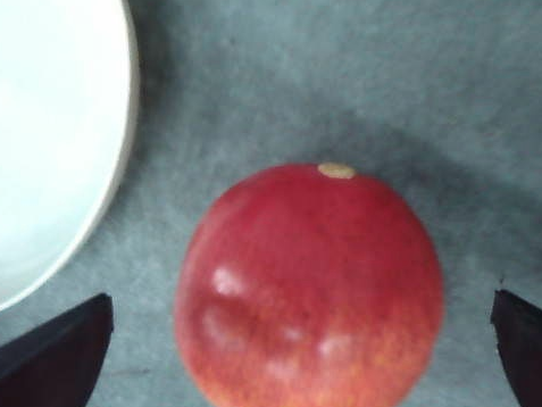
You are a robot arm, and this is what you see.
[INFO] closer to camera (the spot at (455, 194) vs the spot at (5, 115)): spot at (455, 194)
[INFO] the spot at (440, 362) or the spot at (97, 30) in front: spot at (440, 362)
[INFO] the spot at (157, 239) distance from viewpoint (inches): 8.7
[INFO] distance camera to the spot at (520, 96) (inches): 6.6
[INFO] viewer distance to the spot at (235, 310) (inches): 5.0
